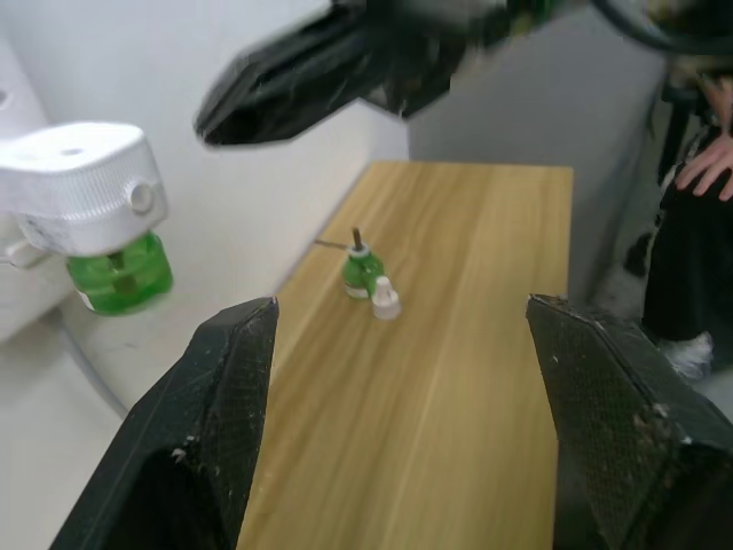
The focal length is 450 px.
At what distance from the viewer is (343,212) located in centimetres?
63.0

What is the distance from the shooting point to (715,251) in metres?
0.834

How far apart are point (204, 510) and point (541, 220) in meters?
0.539

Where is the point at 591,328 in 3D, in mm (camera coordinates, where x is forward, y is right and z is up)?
(77, 38, -10)

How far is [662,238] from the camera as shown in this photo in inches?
34.50

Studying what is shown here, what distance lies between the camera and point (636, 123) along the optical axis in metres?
0.902

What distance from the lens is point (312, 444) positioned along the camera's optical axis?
35.8 cm

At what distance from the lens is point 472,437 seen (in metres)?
0.345

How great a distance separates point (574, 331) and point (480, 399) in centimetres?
30.6

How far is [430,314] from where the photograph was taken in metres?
0.445

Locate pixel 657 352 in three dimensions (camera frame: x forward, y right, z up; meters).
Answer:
(0.069, 0.045, -0.013)

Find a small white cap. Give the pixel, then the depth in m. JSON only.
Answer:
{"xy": [384, 300], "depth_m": 0.451}

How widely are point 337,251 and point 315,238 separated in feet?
0.146

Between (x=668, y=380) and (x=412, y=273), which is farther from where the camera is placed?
(x=412, y=273)

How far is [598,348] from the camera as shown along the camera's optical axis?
2.91 inches

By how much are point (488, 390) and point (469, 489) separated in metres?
0.084

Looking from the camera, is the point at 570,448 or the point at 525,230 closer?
the point at 570,448

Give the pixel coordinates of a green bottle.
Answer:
[119, 276]

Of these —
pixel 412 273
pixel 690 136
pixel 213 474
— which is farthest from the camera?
pixel 690 136
